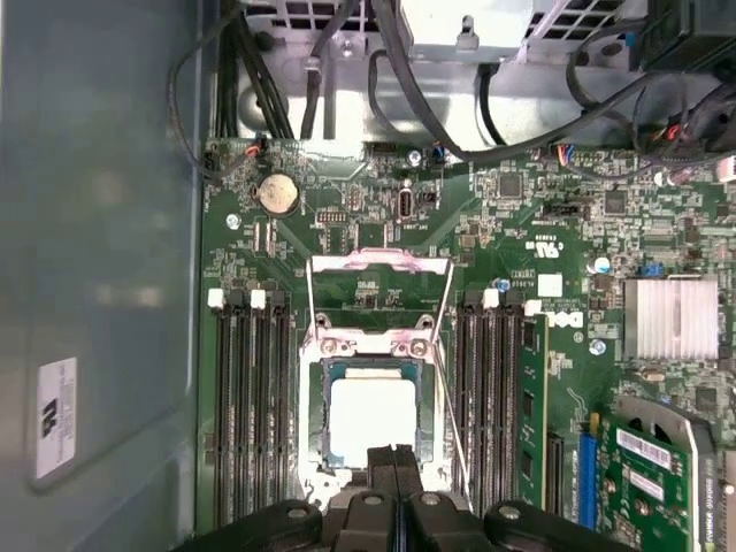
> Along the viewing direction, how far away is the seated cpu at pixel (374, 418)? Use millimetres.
230 millimetres
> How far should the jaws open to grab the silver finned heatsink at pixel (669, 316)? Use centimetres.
4.7 centimetres
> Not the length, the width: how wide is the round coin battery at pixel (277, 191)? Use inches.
0.9 inches
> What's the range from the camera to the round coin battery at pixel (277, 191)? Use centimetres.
23.4 centimetres
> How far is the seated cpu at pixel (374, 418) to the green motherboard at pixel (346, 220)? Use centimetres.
10.3 centimetres
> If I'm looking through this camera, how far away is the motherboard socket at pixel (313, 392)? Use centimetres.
23.6 centimetres
